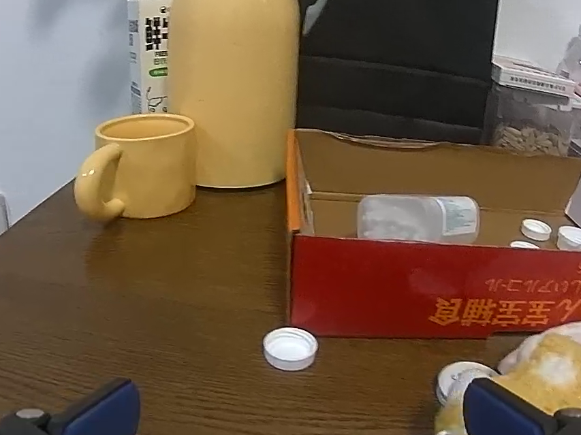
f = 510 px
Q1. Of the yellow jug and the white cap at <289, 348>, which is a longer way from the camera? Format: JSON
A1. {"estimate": "yellow jug"}

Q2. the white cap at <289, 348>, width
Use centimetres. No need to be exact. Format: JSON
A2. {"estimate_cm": 3}

